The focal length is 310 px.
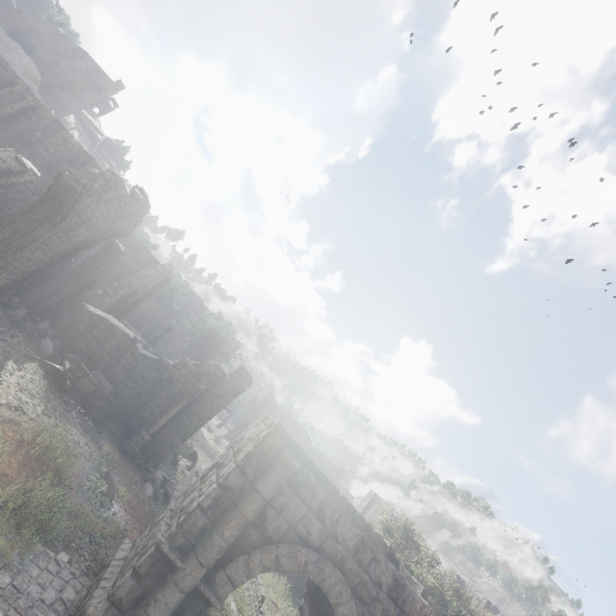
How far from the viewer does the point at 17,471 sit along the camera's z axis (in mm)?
8453

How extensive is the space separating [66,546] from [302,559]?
625cm

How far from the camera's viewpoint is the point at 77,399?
13.5 metres

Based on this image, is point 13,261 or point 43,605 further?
point 13,261

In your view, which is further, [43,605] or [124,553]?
[124,553]

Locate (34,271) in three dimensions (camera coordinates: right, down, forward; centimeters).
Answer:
(-1127, -149, 1268)

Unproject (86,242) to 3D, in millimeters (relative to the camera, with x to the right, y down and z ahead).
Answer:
(-9713, -2886, 13484)

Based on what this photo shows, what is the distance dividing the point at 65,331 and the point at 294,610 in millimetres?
21371

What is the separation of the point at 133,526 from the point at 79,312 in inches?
441

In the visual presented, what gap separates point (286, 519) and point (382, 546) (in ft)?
9.95

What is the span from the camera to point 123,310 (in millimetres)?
25562

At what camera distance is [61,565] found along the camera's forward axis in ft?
25.0

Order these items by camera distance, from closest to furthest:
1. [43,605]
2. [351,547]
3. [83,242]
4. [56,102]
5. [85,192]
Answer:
[43,605] → [351,547] → [85,192] → [83,242] → [56,102]

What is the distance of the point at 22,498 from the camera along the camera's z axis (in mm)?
7867

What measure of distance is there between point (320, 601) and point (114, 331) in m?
15.5

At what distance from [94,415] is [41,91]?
53.8 m

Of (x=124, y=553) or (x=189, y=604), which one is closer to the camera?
(x=189, y=604)

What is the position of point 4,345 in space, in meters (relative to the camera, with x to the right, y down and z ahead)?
(-11.70, 1.43, 11.87)

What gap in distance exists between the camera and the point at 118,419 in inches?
641

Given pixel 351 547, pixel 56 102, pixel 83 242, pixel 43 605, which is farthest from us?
pixel 56 102

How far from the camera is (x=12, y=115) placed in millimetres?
16656

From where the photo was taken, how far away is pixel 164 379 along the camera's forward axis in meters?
17.6

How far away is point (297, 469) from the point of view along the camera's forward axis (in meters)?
8.38
